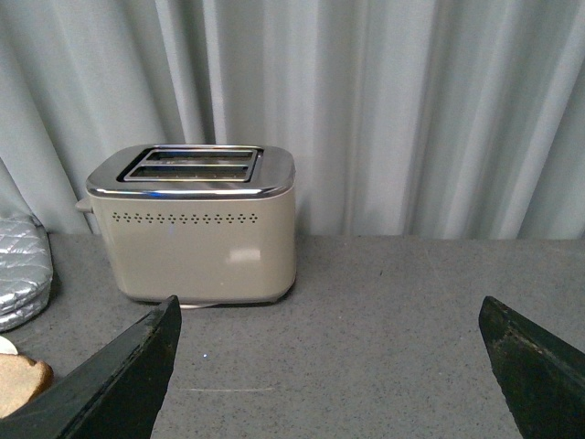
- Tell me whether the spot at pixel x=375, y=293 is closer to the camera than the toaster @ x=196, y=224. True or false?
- False.
